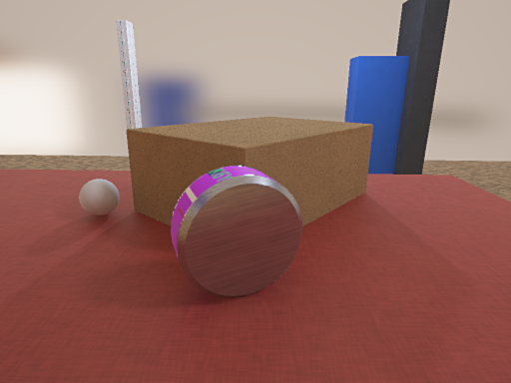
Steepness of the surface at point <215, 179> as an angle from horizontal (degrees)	21°
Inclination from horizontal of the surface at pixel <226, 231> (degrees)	90°
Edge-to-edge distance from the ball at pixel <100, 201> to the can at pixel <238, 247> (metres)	0.159 m
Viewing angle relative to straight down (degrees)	73°
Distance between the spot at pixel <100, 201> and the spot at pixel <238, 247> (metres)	0.205 m
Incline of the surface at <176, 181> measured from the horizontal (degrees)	90°
